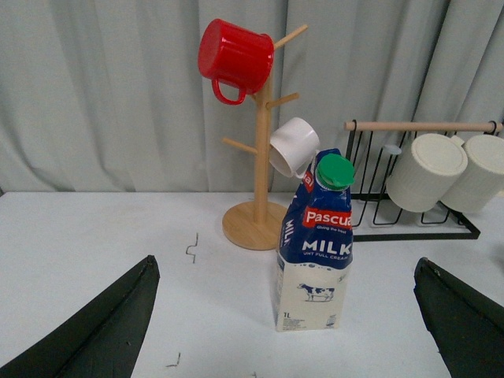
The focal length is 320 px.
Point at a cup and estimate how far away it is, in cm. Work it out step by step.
Position in the image: (235, 55)
Endpoints: (221, 101), (244, 29)
Span in pixels = sqrt((244 - 221)^2 + (101 - 29)^2) = 76 px
True span: about 8.5 cm
Depth = focal length * true span / span in pixels = 320 * 8.5 / 76 = 35.8 cm
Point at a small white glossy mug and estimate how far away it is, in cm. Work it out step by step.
Position in the image: (433, 161)
Endpoints: (396, 204), (454, 137)
Span in pixels = sqrt((454 - 396)^2 + (204 - 137)^2) = 89 px
True span: about 12.5 cm
Depth = focal length * true span / span in pixels = 320 * 12.5 / 89 = 44.9 cm
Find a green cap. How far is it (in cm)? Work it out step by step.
Position in the image: (335, 169)
Endpoints: (316, 172), (353, 172)
Span in pixels = 353 - 316 = 37 px
True span: about 3.1 cm
Depth = focal length * true span / span in pixels = 320 * 3.1 / 37 = 26.8 cm
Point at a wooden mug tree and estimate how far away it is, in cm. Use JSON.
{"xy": [250, 224], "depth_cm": 52.4}
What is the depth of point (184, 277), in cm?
43.9
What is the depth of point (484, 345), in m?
0.074
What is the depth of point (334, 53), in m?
0.470
